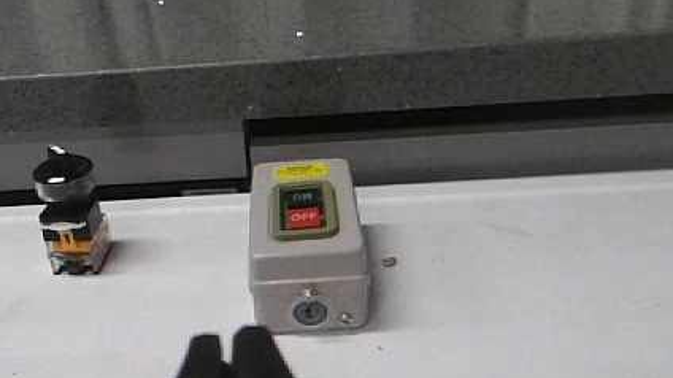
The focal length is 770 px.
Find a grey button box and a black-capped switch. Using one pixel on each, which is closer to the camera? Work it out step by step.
Grey button box: pixel (307, 248), depth ≈ 37.3 cm
Black-capped switch: pixel (72, 216), depth ≈ 44.2 cm
Depths: 37.3 < 44.2
Answer: grey button box
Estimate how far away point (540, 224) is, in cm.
45.4
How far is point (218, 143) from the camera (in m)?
0.52
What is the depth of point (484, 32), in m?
0.48
